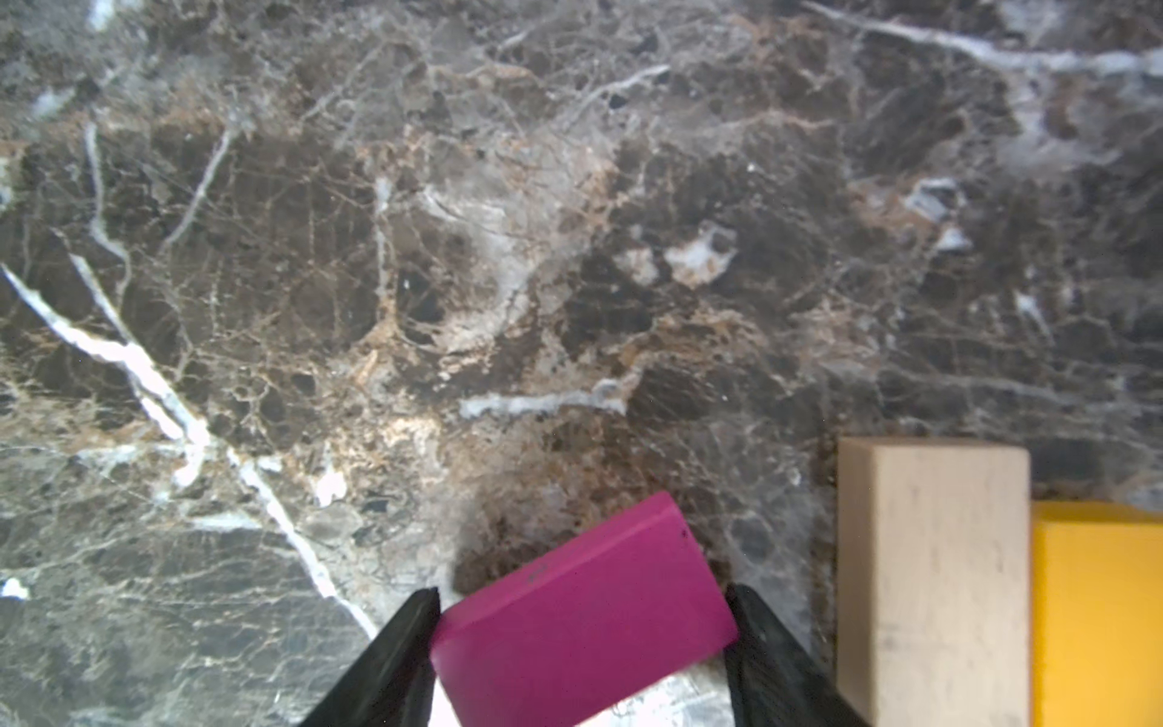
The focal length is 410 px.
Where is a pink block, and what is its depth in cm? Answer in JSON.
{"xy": [611, 612], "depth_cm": 8.3}
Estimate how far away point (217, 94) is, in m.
0.112
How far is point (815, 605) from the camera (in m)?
0.098
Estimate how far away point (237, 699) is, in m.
0.111
